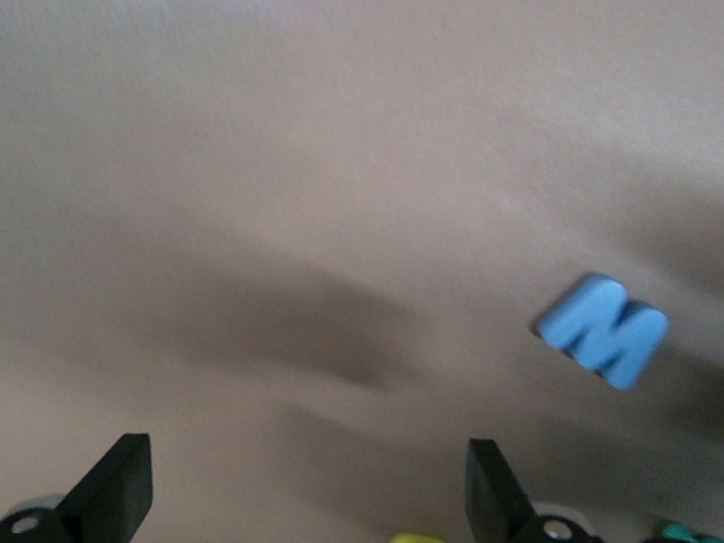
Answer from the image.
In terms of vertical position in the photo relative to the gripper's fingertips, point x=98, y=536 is further down.
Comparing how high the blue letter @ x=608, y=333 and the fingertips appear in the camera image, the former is higher.
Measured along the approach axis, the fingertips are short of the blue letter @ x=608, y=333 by 2.7 centimeters.
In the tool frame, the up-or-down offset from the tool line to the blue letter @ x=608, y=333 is 3.5 centimeters up.
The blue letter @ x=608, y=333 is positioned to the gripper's right.
